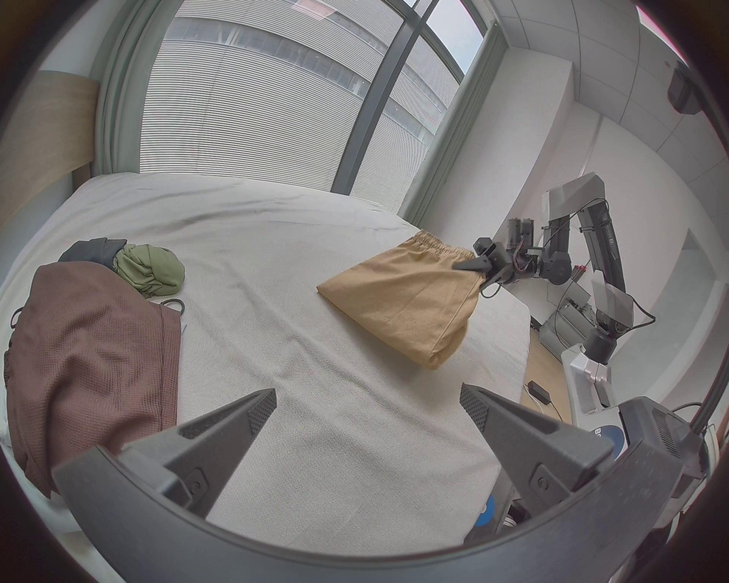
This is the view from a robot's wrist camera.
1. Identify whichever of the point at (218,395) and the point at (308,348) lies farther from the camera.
The point at (308,348)
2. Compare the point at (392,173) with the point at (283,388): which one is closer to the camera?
The point at (283,388)
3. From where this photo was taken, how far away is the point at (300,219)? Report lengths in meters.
About 0.633 m
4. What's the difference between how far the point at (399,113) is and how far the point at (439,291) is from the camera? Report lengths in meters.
About 0.912 m
